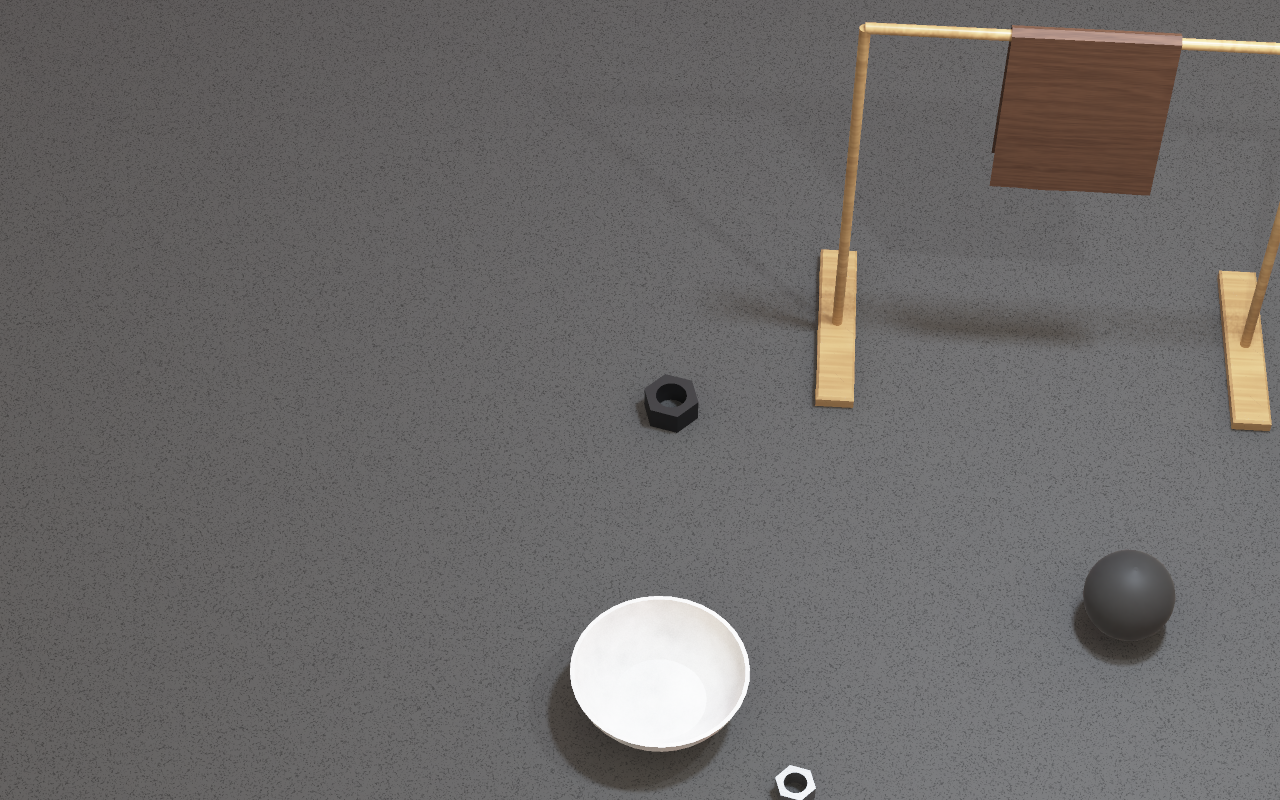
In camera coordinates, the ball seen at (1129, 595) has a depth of 1.90 metres.
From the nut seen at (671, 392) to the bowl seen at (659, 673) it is 0.26 metres.
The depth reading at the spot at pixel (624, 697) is 1.91 metres.
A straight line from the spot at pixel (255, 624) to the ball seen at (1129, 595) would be 0.64 metres long.
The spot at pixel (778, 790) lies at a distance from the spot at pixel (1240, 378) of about 0.53 metres.
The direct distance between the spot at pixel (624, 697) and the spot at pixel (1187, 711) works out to 0.41 metres.
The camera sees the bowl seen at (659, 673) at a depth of 1.92 metres.
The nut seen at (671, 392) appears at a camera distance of 2.08 metres.
